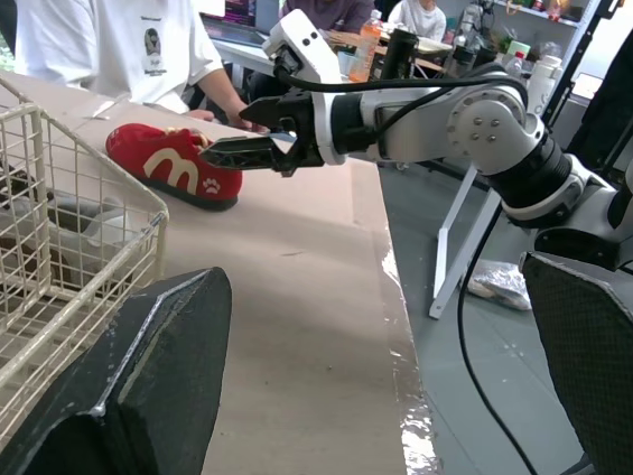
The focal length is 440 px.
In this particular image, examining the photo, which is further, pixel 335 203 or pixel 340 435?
pixel 335 203

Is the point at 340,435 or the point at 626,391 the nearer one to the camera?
the point at 626,391

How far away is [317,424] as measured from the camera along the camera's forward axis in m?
0.26

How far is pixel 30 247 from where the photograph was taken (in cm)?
26.6

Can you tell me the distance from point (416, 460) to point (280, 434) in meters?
0.08

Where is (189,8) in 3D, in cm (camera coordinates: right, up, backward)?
(-31.0, 56.3, -110.4)

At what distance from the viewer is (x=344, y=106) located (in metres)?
0.33

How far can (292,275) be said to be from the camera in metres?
0.38

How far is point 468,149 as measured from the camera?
1.022ft

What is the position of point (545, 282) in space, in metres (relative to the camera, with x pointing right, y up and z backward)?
(0.047, -0.009, -0.089)

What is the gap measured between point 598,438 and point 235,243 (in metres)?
0.35

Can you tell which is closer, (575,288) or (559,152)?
(575,288)

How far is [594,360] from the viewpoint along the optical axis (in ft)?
0.23

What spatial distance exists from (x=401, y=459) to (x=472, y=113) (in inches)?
8.76

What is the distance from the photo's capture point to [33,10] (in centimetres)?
85.3

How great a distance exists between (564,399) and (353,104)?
10.94 inches

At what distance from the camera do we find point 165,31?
104.6 centimetres

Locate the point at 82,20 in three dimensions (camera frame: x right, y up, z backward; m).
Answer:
(-0.457, 0.423, -0.883)

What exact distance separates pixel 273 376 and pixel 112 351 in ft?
0.76

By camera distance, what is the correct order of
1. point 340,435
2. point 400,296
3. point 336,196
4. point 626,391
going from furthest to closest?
point 336,196 → point 400,296 → point 340,435 → point 626,391

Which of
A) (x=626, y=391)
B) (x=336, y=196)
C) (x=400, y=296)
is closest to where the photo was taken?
(x=626, y=391)

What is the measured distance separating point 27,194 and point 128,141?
8.24 inches

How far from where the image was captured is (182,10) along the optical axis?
1.08 m
